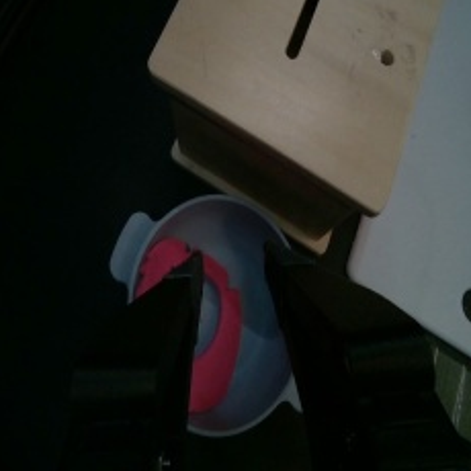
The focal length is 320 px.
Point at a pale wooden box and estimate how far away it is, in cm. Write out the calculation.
Position in the image: (314, 136)
Endpoints: (161, 41), (410, 110)
Size in the image = √((410 - 161)² + (110 - 41)²) = 258 px
Physical size ≈ 15.7 cm
Depth = focal length × physical size / size in the image = 320 × 15.7 / 258 = 19.5 cm
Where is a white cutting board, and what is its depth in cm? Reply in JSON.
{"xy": [431, 244], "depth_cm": 28.6}
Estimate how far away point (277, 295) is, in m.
0.130
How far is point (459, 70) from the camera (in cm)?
32.3
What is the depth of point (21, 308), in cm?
27.2
